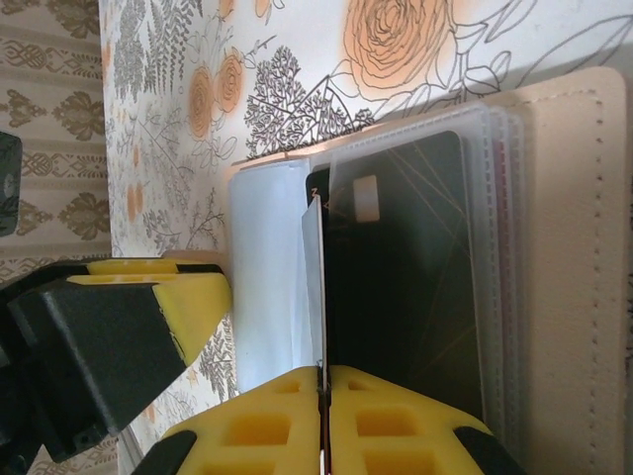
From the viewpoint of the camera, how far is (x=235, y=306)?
0.18 m

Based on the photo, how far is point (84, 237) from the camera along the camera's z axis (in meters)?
0.55

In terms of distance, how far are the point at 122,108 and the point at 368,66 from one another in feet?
1.24

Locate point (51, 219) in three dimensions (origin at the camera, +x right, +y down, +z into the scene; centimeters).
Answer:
(-36.8, -2.5, 52.5)

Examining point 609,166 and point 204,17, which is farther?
point 204,17

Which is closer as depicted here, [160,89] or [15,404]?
[15,404]

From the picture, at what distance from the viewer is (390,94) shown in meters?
0.10

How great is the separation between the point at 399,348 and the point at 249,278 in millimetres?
86

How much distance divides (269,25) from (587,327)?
14.7cm

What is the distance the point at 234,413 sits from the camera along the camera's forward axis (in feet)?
0.22

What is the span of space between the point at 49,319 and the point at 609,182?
6.39 inches

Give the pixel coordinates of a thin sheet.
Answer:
(318, 298)

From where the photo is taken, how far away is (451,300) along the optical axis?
0.09 metres

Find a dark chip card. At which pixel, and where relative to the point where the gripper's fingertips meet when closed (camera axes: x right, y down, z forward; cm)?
(396, 287), offset (1.8, -2.3, 0.4)

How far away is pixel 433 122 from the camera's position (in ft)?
0.28

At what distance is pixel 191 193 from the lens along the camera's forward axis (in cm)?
23.9

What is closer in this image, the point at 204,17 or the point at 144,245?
the point at 204,17

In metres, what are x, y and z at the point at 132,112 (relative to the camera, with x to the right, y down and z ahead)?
(-0.178, -0.118, 0.363)

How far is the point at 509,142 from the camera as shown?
75 millimetres
